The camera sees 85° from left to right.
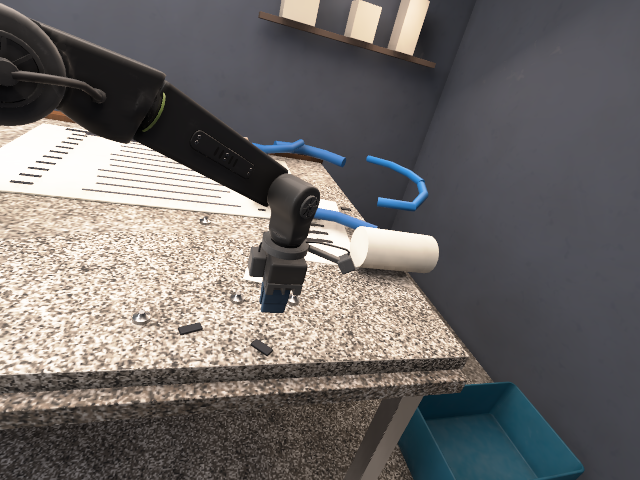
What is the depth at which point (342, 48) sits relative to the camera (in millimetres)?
2130

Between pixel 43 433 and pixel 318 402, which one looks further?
pixel 43 433

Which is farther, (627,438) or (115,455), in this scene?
(627,438)

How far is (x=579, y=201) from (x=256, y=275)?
1.558 metres

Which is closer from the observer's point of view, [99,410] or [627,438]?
[99,410]

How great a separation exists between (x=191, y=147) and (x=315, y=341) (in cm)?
44.4

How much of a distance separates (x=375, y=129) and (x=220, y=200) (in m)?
1.640

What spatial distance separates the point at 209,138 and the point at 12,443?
1320mm

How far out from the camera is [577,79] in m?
1.542

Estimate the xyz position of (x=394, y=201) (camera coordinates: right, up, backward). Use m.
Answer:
(0.284, 0.147, -1.338)

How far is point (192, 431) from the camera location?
4.096ft

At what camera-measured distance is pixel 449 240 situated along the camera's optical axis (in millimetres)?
2239

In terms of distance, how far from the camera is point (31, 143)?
3.769 ft

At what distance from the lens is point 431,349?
29.11 inches

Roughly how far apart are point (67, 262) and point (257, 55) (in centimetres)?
174.1

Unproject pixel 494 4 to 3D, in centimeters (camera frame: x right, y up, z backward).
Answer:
(101.4, 136.8, -203.7)

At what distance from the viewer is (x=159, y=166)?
4.038 feet

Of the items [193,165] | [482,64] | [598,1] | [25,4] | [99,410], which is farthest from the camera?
[482,64]

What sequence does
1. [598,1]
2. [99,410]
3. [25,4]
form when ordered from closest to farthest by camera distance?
[99,410], [598,1], [25,4]

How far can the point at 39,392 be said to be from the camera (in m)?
0.507

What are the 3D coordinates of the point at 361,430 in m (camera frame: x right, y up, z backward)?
(0.167, -0.765, -1.409)

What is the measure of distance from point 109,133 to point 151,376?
405 millimetres

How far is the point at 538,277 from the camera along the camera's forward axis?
1642 mm
